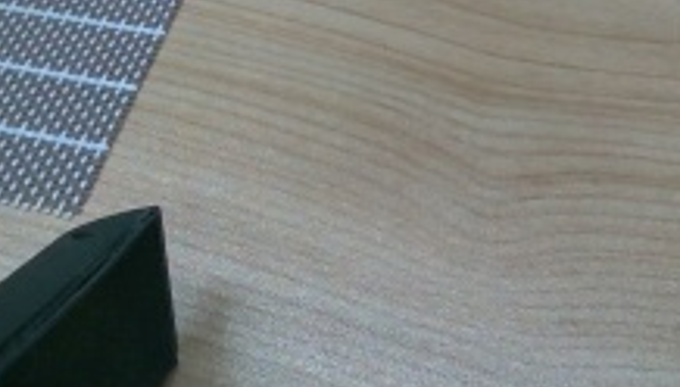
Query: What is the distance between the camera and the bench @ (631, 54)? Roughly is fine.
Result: ~12 cm
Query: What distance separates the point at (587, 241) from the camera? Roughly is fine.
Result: ~10 cm
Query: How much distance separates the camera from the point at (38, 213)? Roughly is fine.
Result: ~12 cm
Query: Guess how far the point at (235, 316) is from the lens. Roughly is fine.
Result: ~11 cm
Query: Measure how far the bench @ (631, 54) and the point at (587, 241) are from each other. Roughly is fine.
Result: ~4 cm
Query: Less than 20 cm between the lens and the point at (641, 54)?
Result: yep
